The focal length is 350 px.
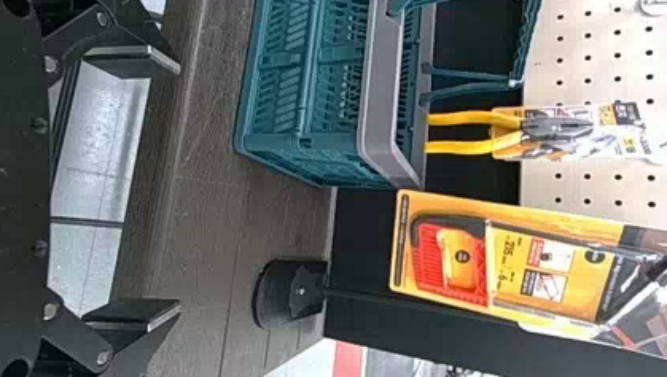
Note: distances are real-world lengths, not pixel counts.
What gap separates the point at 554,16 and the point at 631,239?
0.303 m

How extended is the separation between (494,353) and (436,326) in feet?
0.250

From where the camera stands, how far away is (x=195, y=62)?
28.2 cm

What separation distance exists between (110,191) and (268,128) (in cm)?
88.9

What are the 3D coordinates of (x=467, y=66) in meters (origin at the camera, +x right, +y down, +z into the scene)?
(0.193, -0.177, 0.492)

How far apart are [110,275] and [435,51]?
3.382 ft

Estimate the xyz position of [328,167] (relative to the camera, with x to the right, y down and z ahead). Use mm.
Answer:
(-5, -24, 403)

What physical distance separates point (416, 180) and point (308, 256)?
0.194 meters

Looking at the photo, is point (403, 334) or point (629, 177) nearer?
point (629, 177)

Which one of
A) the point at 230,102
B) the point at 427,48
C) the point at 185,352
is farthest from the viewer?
the point at 427,48

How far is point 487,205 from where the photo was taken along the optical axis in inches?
12.78

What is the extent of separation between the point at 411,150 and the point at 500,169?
0.120 m

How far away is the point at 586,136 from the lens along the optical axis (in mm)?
324

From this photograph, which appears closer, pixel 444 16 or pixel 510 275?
pixel 510 275

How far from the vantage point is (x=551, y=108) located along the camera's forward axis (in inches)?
13.91

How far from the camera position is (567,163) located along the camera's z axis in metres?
0.402

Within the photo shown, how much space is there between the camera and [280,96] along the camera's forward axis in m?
0.324

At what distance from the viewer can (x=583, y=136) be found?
0.325m

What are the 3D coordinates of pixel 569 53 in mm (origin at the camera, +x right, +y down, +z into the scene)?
(292, -168, 419)

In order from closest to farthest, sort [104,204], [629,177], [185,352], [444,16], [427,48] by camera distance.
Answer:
1. [185,352]
2. [629,177]
3. [427,48]
4. [444,16]
5. [104,204]

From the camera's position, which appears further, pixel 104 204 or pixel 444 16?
pixel 104 204

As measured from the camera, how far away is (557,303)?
1.041 ft

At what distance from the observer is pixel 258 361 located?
39.0 centimetres
